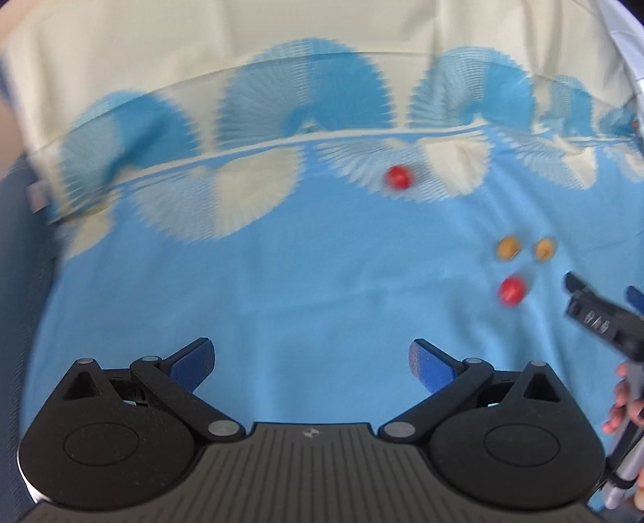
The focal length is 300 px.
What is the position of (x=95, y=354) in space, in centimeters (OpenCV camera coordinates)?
(-26.4, 10.3, 28.1)

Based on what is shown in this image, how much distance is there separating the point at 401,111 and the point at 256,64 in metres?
0.228

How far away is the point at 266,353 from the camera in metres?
0.274

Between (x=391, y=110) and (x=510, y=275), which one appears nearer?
(x=510, y=275)

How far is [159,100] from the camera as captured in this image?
0.332 metres

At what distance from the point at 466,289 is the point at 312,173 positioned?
0.806 feet

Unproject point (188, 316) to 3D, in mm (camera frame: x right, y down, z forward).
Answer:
(-135, 50, 301)

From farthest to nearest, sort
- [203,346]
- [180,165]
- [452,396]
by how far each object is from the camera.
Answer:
[180,165], [203,346], [452,396]

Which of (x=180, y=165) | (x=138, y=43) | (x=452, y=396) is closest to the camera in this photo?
(x=452, y=396)

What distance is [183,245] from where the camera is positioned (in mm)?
347

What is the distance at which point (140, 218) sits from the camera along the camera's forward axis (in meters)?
0.365

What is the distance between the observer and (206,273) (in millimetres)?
326

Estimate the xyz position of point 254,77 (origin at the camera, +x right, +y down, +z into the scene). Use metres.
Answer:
(-0.082, -0.263, 0.344)

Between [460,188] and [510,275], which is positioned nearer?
[510,275]

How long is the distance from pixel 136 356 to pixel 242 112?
34.7cm

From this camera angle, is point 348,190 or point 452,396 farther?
point 348,190

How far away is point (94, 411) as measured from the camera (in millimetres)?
54

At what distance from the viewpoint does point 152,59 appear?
0.288m

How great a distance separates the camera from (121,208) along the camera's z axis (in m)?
0.377

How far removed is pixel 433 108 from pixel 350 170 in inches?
7.34

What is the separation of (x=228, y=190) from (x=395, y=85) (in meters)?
0.291

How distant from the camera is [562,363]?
21.9cm

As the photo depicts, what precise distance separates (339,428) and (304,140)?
42.5 centimetres
